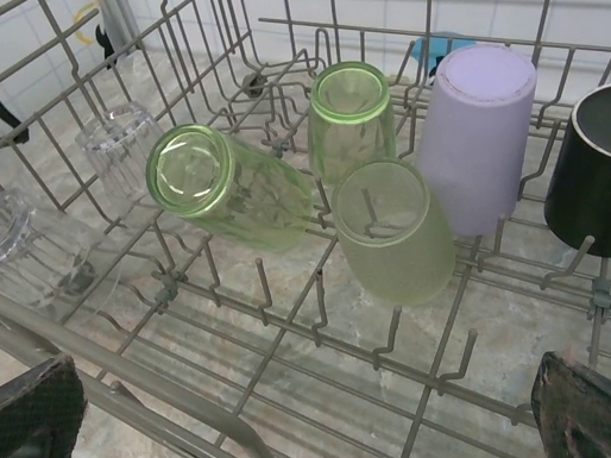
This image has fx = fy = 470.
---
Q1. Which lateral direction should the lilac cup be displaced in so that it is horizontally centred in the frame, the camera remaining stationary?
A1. left

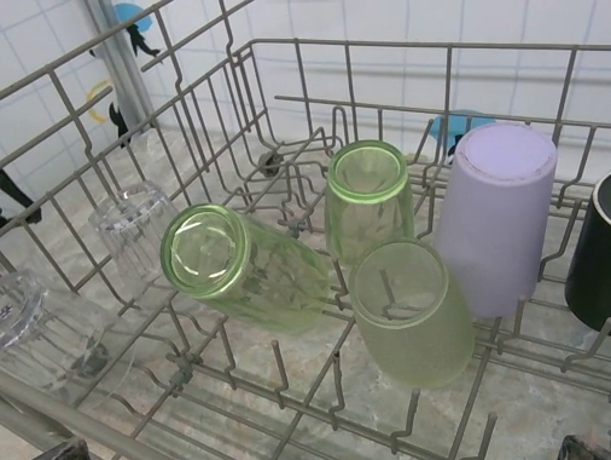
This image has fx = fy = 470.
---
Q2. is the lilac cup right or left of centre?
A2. right

